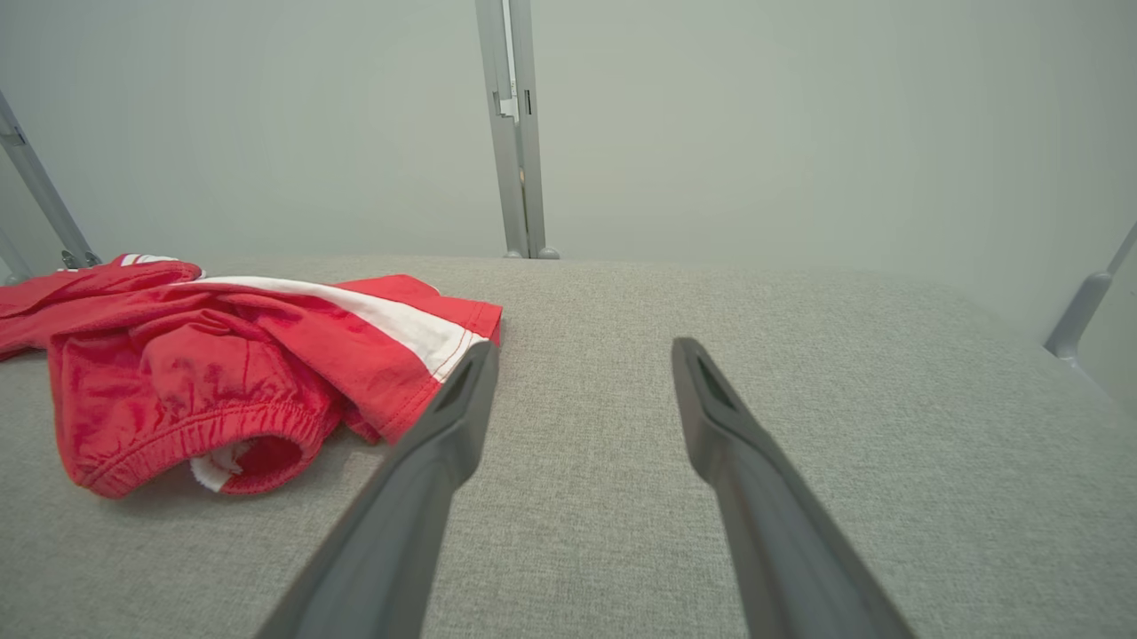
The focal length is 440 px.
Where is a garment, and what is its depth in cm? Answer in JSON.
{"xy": [215, 369], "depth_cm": 20.1}
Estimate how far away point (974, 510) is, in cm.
20.0
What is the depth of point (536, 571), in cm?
18.6
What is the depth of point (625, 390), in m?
0.274
